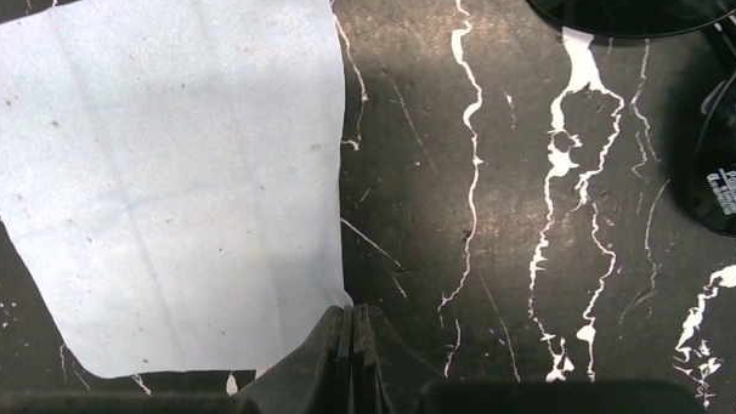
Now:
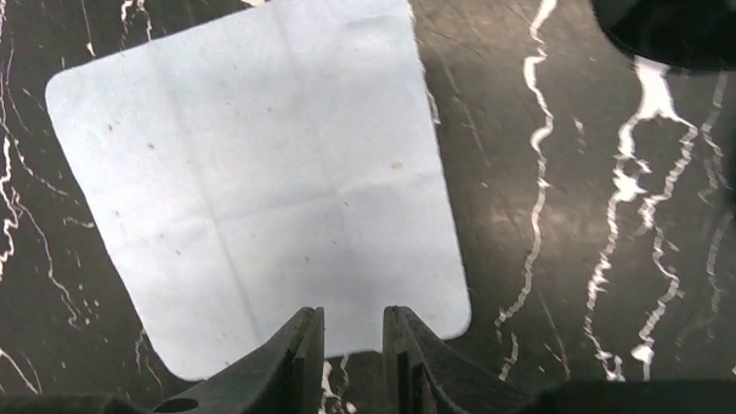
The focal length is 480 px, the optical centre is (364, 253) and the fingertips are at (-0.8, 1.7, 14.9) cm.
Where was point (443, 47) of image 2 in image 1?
[367, 21]
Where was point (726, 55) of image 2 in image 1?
[648, 25]
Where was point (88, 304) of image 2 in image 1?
[4, 305]
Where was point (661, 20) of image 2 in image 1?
out of view
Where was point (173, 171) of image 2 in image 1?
[80, 151]
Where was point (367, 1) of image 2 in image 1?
out of view
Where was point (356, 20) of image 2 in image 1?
out of view
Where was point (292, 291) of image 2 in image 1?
[207, 284]
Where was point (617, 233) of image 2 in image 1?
[553, 210]
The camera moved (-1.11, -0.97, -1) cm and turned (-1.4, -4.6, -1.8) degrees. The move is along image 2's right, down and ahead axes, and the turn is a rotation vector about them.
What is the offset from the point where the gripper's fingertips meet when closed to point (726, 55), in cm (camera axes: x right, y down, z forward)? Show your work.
Same point in image 1: (648, 25)
Lens distortion: small
Without the rotation = (648, 25) rotated by (1.4, 4.6, 1.8) degrees = (715, 8)
Disparity in y = 8 - 55 = -47 px
Pixels from centre = 8 - 253 = -245 px
Depth = (focal length · move down - pixels from centre · move ahead) / disparity = (480 · (-0.97) - (-245) · (-1)) / (-47) = (-465.6 - 245) / (-47) = -710.6 / (-47) = 15.1 cm
Right of the camera ≈ 11.6 cm
Down from the camera ≈ -6.3 cm
Offset = (right, down, depth) - fingertips = (11.6, -6.3, 15.1) - (-0.8, 1.7, 14.9) = (12.4, -8.0, 0.2) cm
Would the fingertips close on that exact spot? no
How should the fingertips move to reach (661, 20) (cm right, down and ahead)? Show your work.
Same point in image 1: out of view, so can't triangulate
Estimated depth ≈ 14.7 cm
Right of the camera ≈ 9.3 cm
Down from the camera ≈ -7.3 cm
Offset = (right, down, depth) - fingertips = (9.3, -7.3, 14.7) - (-0.8, 1.7, 14.9) = (10.1, -9.0, -0.2) cm
Would the fingertips close on that exact spot? no
